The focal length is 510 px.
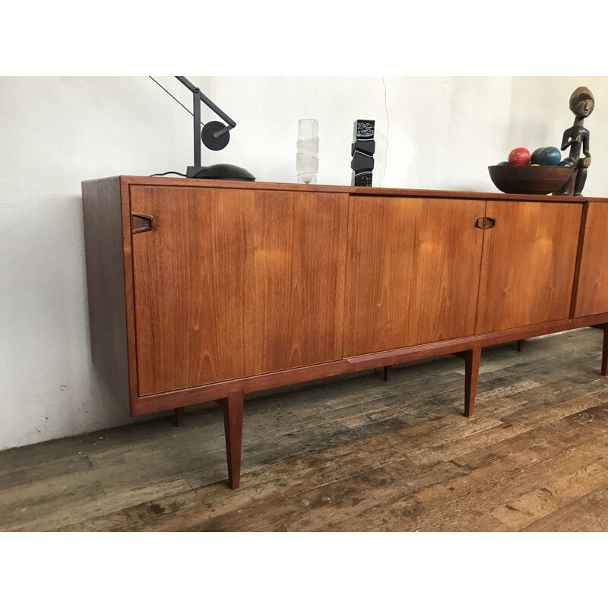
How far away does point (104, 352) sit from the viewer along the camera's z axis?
5.08 ft

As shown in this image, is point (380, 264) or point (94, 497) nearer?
point (94, 497)

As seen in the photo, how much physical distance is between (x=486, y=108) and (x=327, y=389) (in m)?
1.68

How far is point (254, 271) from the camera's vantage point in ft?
4.57

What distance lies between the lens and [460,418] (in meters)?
1.97

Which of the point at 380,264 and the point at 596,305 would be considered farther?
the point at 596,305

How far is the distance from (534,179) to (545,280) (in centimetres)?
42

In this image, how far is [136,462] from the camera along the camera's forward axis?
62.8 inches

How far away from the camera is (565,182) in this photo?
84.4 inches

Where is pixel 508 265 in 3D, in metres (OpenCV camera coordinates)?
(0.79, -0.15, 1.99)

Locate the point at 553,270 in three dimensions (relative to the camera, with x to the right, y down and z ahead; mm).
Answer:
(1053, -143, 2158)

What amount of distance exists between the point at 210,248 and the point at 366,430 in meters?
0.94

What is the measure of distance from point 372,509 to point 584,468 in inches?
29.4

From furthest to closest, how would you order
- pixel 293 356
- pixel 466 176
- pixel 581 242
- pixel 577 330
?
pixel 577 330, pixel 466 176, pixel 581 242, pixel 293 356

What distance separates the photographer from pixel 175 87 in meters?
1.77

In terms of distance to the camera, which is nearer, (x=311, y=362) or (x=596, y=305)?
(x=311, y=362)

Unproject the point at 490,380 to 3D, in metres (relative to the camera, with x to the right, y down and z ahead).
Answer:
(0.88, 0.36, 2.41)

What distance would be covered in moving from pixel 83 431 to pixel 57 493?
381 mm

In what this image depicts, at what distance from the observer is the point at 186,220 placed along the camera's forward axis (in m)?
1.25

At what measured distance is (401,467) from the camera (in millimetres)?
1597

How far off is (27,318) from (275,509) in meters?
0.99

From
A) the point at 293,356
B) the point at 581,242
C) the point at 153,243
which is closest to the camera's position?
the point at 153,243

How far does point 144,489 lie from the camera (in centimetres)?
145
